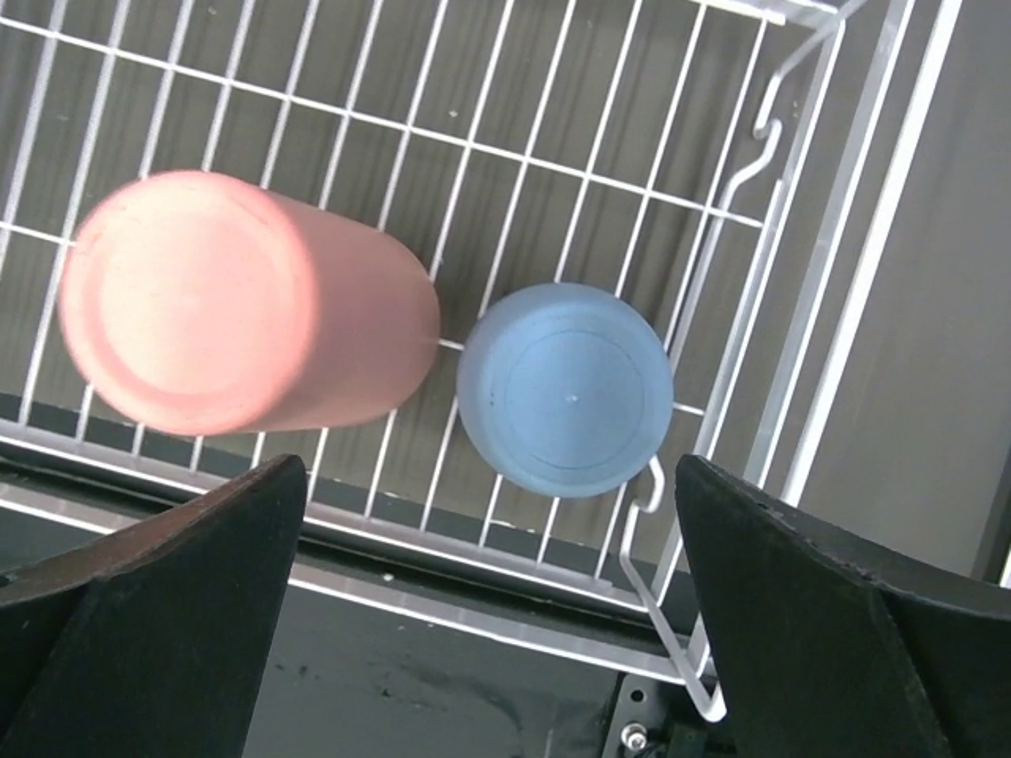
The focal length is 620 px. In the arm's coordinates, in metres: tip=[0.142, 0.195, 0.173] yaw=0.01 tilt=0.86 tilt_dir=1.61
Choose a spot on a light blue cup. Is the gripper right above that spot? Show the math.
Light blue cup: at (564, 387)
Going straight down, the gripper lands at: (492, 459)
Error right in the picture: about 0.018 m
Error up in the picture: about 0.019 m
Picture right, in the arm's axes = (cos(yaw), sin(yaw)) = (cos(0.01), sin(0.01)) = (1.000, 0.010)
Picture up, in the arm's axes = (-sin(yaw), cos(yaw)) = (-0.010, 1.000)
Move = error right * picture right + error up * picture up = 0.018 * (1.000, 0.010) + 0.019 * (-0.010, 1.000) = (0.018, 0.019) m
Target = tip + move = (0.142, 0.195) + (0.018, 0.019) = (0.160, 0.214) m
Length of the move = sqrt(0.018^2 + 0.019^2) = 0.026 m
Lined up (within 0.02 m)? 0.026 >= 0.02, so no
